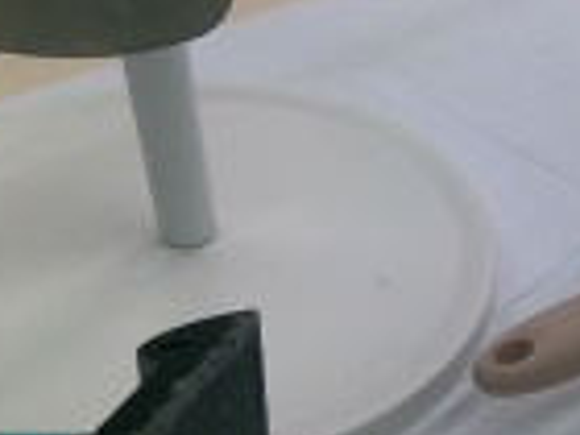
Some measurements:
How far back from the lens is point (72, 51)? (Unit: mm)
237 millimeters.

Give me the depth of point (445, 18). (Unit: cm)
48.7 centimeters.

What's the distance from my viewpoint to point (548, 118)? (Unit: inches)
15.9 inches.

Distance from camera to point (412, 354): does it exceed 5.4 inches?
Yes.

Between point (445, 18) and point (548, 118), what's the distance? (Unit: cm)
10.7 centimeters.

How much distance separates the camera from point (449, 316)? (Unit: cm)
28.3 centimeters.

